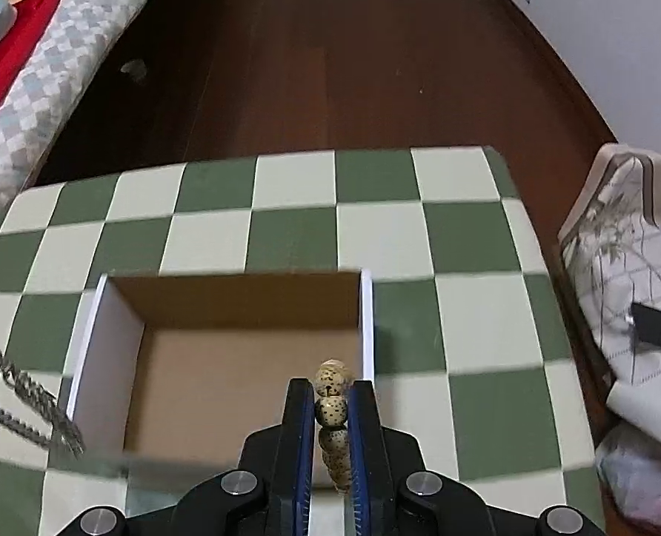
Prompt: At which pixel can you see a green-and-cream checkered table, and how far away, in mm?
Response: (214, 218), 396 mm

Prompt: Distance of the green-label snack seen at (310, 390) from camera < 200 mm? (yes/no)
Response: Not in the image.

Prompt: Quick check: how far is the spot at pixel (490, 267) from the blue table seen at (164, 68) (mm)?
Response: Not in view.

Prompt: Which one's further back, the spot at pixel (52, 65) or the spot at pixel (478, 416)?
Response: The spot at pixel (52, 65).

